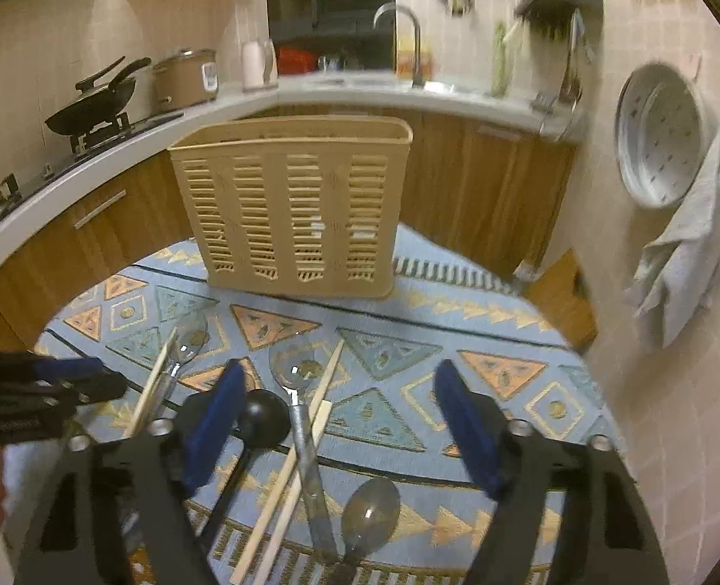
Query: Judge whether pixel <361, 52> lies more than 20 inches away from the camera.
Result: yes
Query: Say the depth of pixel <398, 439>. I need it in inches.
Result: 7.6
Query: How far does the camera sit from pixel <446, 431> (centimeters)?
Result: 19.6
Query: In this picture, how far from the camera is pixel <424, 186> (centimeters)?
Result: 102.3
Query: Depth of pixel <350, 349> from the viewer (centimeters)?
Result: 24.5
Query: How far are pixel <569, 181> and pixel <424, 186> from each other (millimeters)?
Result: 522
